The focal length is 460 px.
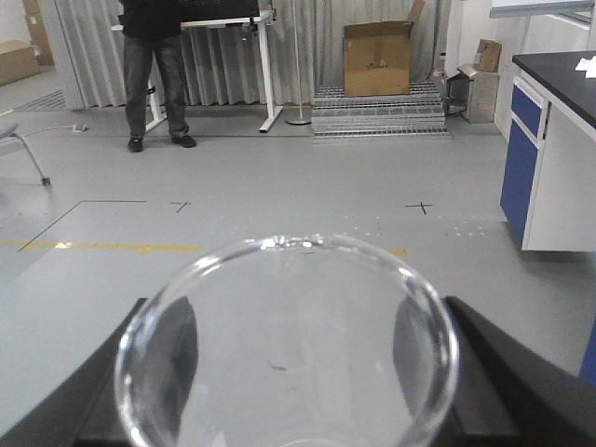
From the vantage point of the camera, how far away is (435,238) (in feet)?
6.866

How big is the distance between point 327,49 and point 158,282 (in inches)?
112.45

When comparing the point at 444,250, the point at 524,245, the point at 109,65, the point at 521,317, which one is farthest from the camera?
the point at 109,65

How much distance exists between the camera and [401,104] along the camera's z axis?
3496mm

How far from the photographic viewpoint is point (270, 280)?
114 mm

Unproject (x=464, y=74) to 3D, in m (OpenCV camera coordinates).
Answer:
(1.247, -0.994, 3.437)

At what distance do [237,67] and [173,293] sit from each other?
4300 mm

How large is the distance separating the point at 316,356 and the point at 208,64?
4.374 m

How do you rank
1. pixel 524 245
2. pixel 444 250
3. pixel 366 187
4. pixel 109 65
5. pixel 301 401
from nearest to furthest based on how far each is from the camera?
pixel 301 401, pixel 524 245, pixel 444 250, pixel 366 187, pixel 109 65

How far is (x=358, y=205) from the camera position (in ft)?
8.000

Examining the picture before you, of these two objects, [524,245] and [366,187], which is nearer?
[524,245]

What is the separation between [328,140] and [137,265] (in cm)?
176.6

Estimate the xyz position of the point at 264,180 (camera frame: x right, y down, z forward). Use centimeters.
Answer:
(-19.4, -16.8, 282.3)

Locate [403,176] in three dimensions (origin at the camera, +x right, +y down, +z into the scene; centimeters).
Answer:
(63.3, -18.3, 271.4)

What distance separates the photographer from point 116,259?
2132mm

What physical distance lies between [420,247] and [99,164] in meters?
2.343

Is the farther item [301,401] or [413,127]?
[413,127]

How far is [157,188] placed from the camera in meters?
2.814

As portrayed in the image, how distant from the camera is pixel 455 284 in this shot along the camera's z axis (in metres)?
1.790

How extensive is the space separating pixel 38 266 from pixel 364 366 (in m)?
2.358

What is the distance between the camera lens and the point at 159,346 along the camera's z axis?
0.097m

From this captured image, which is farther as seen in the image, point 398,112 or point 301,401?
point 398,112

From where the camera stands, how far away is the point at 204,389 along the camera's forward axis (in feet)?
0.345
